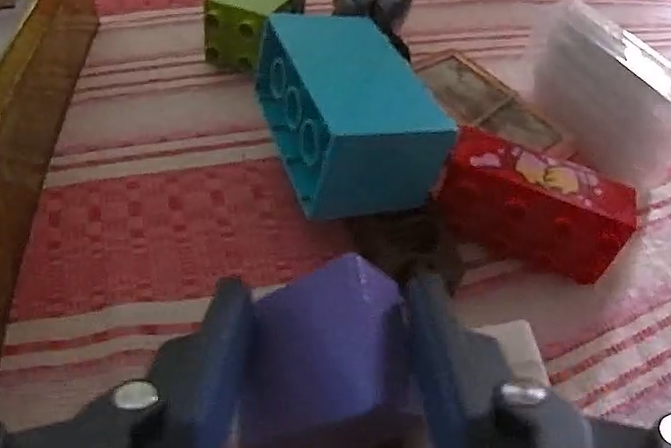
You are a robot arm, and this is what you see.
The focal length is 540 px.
The turquoise brick at (364,140) narrower than 67 millimetres?
Yep
To get to the green brick at (241,4) in this view, which way must the turquoise brick at (364,140) slide, left or right?
Left
In the image, to move the turquoise brick at (364,140) to the green brick at (241,4), is the direction down or up?
Up
To reach where the purple block at (329,368) sits, must the green brick at (241,4) move closer to the camera or farther from the camera?
Closer
Which way does the green brick at (241,4) need to move relative to the camera to reach the turquoise brick at (364,140), farther or closer?
Closer
Compared with the turquoise brick at (364,140), is the purple block at (329,368) down or up in the picture?
Down
